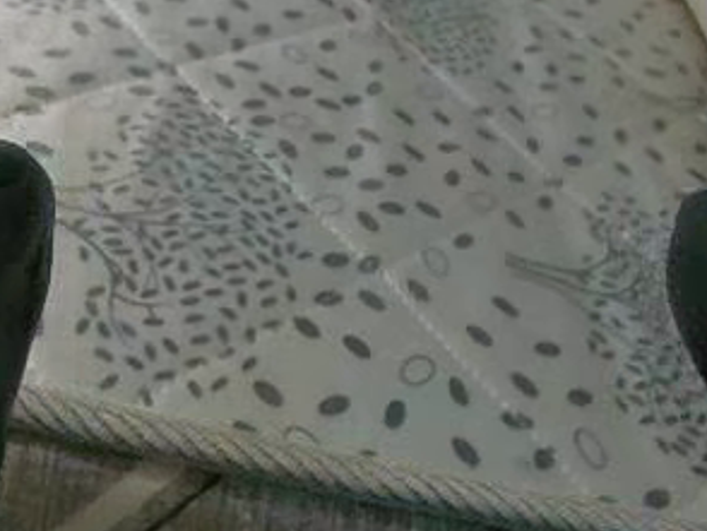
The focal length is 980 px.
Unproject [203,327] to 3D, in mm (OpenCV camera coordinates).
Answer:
(-38, 16, 251)

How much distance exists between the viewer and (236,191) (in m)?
0.29

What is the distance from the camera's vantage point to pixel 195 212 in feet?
0.91

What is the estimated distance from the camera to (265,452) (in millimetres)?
229

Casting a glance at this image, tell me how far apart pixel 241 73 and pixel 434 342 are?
117 millimetres

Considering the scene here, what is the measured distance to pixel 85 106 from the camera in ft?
0.96

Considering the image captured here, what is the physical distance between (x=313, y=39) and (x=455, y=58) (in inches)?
2.28

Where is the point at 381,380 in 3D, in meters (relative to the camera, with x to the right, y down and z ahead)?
(0.007, 0.029, 0.258)

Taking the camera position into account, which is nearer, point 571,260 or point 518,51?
point 571,260

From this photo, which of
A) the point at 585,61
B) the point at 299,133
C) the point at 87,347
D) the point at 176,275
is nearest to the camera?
the point at 87,347

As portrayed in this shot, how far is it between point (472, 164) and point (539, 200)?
2.5 centimetres

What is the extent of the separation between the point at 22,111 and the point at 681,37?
0.985 feet

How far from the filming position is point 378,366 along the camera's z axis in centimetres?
26.0

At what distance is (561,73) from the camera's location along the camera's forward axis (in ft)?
1.28

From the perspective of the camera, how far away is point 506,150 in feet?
1.13

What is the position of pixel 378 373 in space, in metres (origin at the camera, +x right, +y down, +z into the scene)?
(0.007, 0.028, 0.259)

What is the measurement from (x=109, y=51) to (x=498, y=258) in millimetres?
142

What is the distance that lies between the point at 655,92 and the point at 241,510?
261 millimetres

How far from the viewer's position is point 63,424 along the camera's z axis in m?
0.22

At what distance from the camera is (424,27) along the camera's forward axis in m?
0.38

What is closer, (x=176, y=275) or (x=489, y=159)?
(x=176, y=275)

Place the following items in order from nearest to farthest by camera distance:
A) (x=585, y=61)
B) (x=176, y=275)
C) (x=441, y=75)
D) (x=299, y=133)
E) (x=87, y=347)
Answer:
(x=87, y=347), (x=176, y=275), (x=299, y=133), (x=441, y=75), (x=585, y=61)

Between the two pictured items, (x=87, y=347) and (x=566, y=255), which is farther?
(x=566, y=255)
